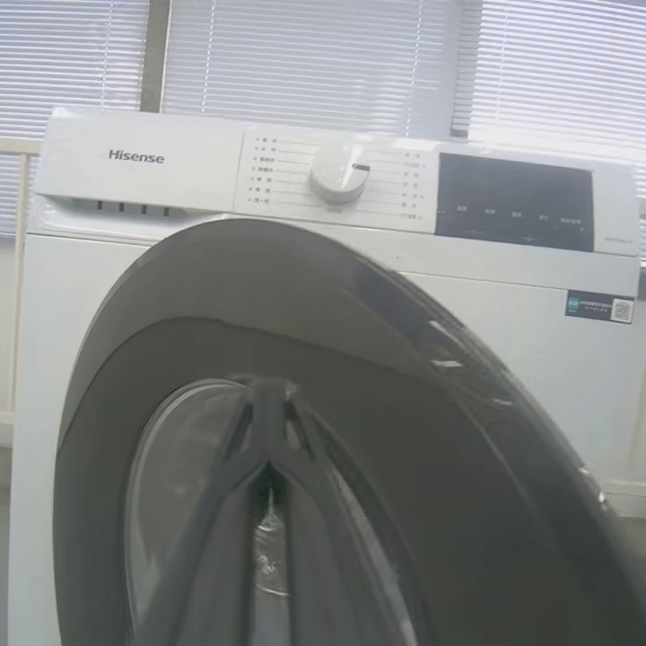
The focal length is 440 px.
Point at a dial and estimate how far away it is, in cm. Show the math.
Position in the image: (339, 169)
Endpoints: (309, 173), (369, 173)
Span in the image = 369 - 309 = 60 px
Real span ~ 5.7 cm
Depth = focal length * real span / span in the image = 440 * 5.7 / 60 = 41.8 cm
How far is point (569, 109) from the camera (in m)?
1.302
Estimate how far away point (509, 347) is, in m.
0.417
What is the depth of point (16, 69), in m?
1.259
